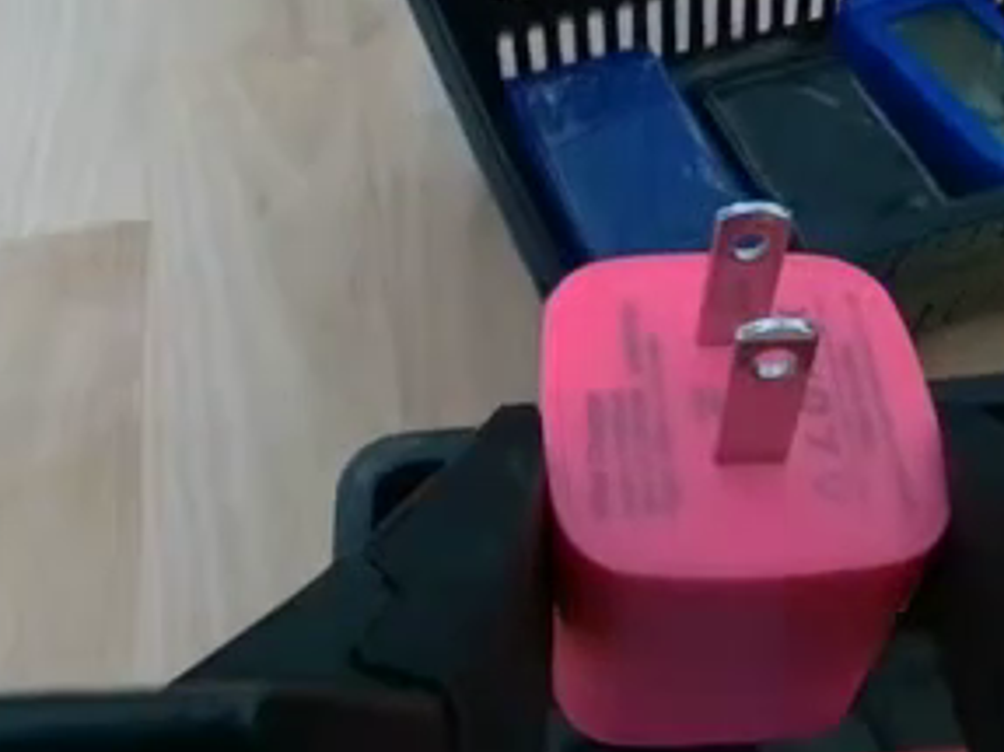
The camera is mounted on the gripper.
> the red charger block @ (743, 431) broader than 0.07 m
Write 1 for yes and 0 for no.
0
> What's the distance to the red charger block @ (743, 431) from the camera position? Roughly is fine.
9 cm.
